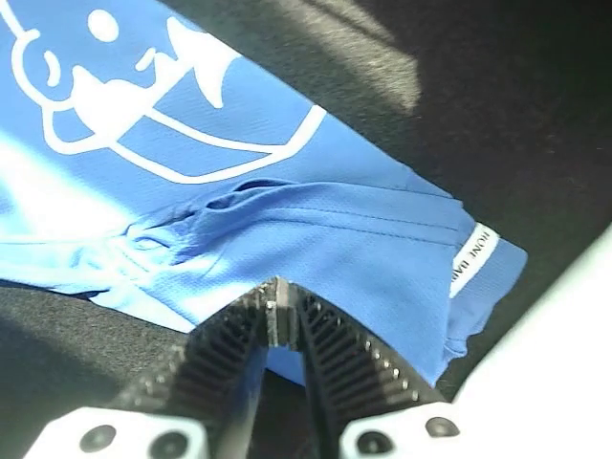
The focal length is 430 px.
**I need the length of the small white label. Measure in millimetres.**
Approx. 32 millimetres

**Teleop here, how wide is the small white label so I can set the jaws (millimetres)?**
Approx. 12 millimetres

**Please report the distance between the lens and the small white label. Measure in millimetres.**
Approx. 187 millimetres

